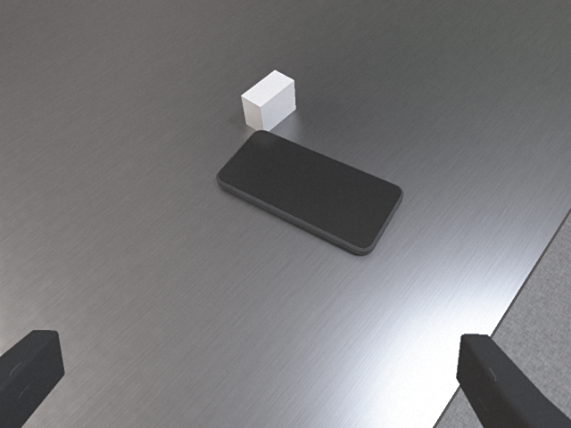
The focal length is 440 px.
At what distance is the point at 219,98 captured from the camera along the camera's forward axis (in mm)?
429

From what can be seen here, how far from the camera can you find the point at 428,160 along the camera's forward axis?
369 millimetres

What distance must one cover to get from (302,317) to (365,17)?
0.355 metres

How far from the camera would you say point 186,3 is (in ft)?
1.736

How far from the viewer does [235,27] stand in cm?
49.5

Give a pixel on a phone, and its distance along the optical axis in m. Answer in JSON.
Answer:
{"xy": [312, 190], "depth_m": 0.348}

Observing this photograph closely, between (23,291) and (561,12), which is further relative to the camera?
(561,12)

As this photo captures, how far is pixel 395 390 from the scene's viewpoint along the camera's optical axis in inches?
10.57

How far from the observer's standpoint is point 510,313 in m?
1.171

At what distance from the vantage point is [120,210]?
14.12 inches

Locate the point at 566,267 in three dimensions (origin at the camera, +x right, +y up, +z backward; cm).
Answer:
(78.5, -14.9, -123.6)

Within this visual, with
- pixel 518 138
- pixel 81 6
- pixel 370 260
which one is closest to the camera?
pixel 370 260

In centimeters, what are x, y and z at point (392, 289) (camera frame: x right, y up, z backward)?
(7.4, -5.2, -30.6)

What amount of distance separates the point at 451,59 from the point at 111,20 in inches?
15.11

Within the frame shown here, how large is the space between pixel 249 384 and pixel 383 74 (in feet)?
1.030

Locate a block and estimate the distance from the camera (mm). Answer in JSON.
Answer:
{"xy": [268, 102], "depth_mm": 375}

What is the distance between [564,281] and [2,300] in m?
1.324

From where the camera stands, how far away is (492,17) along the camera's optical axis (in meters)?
0.476

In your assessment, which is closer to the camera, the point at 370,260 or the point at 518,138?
the point at 370,260
